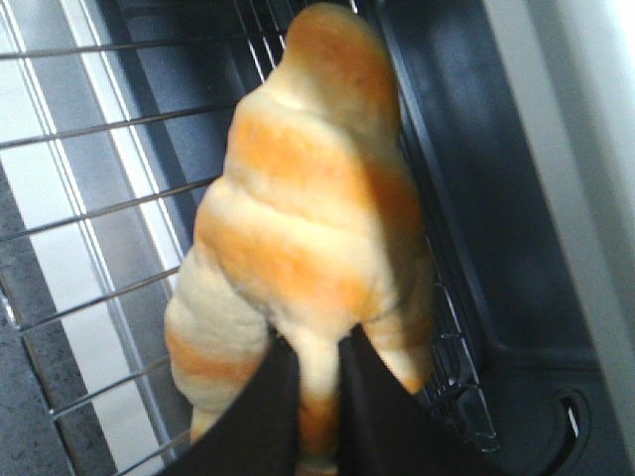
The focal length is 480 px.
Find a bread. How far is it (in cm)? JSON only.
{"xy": [310, 250], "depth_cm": 10.4}
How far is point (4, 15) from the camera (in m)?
0.16
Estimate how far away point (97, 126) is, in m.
0.17
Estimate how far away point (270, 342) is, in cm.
12.1
